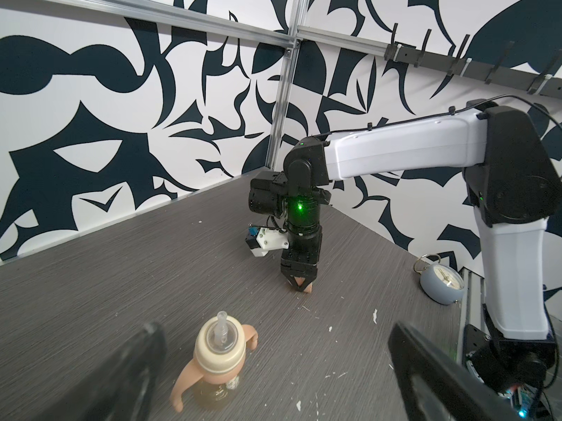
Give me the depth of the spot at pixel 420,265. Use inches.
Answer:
26.2in
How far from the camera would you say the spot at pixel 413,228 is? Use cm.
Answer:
75.7cm
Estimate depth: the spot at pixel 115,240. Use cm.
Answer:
50.7cm
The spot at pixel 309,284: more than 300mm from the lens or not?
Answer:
Yes
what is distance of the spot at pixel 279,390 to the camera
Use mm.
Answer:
363mm
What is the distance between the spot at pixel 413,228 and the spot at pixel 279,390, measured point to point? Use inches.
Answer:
24.0in
